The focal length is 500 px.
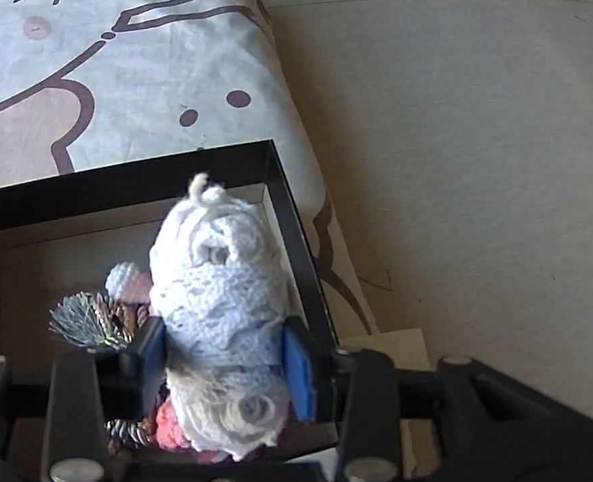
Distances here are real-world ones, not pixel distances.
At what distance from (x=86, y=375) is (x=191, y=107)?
1.107 feet

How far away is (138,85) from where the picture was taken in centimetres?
39.1

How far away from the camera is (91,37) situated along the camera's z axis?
1.364 feet

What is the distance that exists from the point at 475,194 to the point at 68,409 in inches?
23.28

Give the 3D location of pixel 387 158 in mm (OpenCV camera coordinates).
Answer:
(113, -100, 602)

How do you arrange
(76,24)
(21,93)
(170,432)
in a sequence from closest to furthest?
(170,432) → (21,93) → (76,24)

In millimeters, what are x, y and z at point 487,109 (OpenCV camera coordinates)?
(279, -183, 667)

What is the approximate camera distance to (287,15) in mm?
714

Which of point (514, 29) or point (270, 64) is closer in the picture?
point (270, 64)

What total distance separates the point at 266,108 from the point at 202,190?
275 mm

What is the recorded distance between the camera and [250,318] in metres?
0.13

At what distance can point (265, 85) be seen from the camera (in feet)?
1.36

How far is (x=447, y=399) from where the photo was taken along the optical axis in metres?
0.08

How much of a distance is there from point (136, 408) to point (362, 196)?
19.57 inches

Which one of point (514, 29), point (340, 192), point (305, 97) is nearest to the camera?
point (340, 192)

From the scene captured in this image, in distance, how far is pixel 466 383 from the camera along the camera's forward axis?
0.08 meters

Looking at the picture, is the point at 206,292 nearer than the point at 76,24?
Yes

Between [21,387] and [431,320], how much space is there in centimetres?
47.7

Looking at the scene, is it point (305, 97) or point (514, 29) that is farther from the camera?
point (514, 29)

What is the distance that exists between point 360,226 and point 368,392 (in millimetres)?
478

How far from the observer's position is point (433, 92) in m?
0.67

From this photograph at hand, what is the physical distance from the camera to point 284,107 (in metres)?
0.41

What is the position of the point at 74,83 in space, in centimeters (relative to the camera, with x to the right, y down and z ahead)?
(-19.1, -13.6, 38.6)
